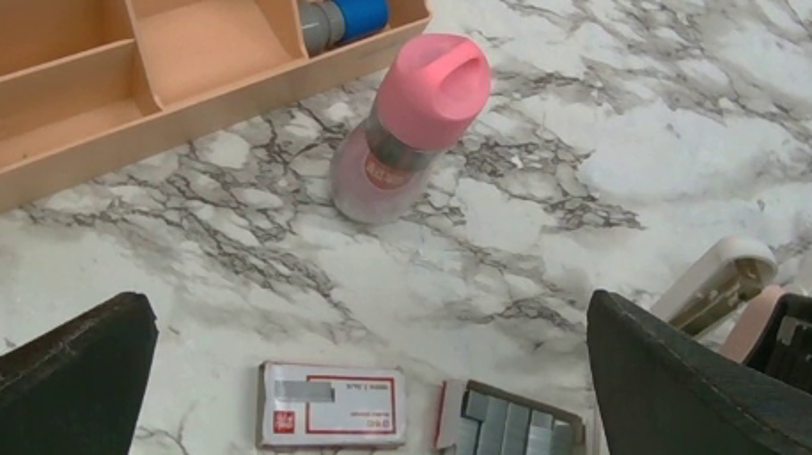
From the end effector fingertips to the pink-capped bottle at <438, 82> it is 7 in.
